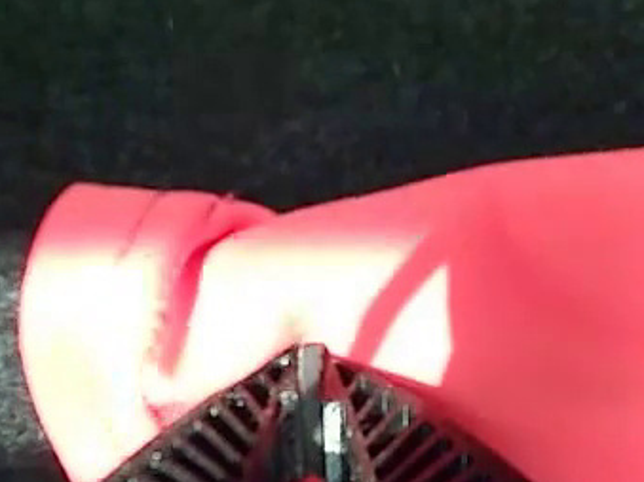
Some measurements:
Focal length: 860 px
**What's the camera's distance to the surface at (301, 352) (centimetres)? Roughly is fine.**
13 centimetres

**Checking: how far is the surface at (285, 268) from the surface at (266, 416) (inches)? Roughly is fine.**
1 inch

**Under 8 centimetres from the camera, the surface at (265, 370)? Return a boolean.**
false

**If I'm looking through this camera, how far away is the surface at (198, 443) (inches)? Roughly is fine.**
4 inches

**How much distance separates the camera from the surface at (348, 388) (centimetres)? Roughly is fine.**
13 centimetres

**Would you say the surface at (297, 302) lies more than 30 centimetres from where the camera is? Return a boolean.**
false

